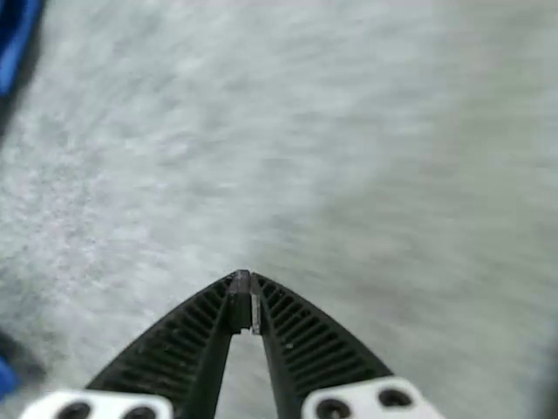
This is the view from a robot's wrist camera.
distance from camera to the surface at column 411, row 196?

Somewhere near 13.8 centimeters.

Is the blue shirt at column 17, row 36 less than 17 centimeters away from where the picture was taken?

Yes

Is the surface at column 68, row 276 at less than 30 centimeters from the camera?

Yes

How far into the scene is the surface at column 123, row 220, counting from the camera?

13.3 centimeters.

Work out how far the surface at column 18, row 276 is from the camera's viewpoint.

It's about 13.5 centimeters away.

